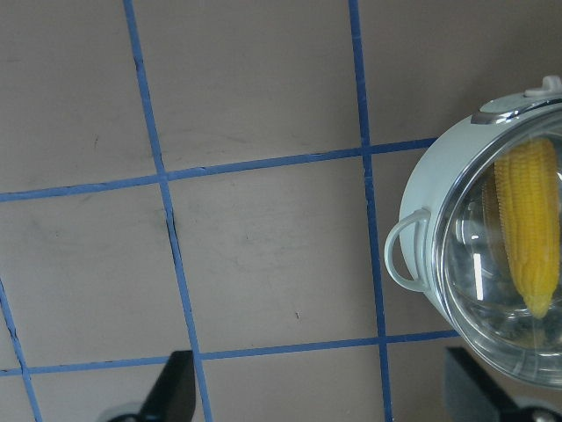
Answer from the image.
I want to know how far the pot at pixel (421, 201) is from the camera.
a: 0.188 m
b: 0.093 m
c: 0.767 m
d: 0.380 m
d
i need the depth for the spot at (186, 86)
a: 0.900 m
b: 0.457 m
b
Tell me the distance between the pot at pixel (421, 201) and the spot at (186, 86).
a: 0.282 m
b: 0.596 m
a
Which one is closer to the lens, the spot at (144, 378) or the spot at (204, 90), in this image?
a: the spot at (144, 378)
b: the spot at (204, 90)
b
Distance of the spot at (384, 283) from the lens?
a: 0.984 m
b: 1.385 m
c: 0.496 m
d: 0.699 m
c
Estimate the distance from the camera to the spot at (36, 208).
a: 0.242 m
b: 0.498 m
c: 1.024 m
b
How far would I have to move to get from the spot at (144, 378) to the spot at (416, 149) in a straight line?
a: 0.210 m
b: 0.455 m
b
